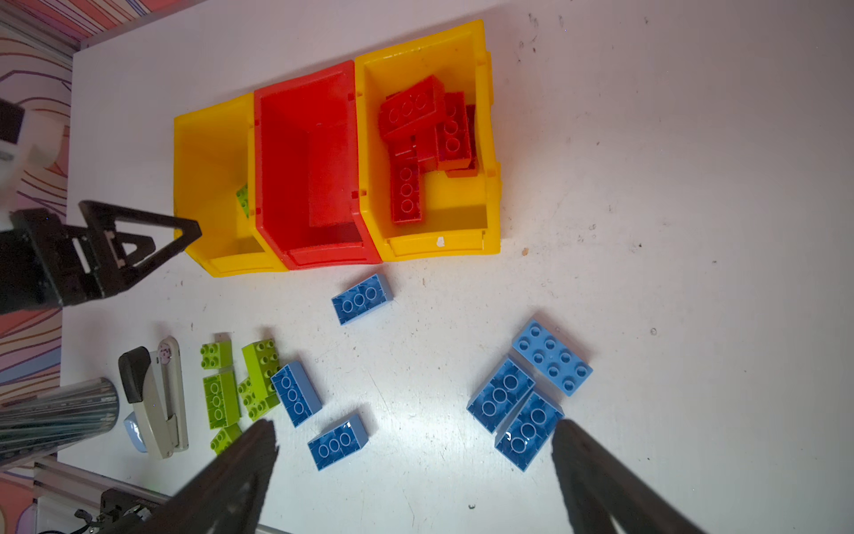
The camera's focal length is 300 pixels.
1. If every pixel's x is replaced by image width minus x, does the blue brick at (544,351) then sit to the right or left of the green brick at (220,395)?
left
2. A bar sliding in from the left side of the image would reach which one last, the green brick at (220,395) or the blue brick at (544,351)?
the blue brick
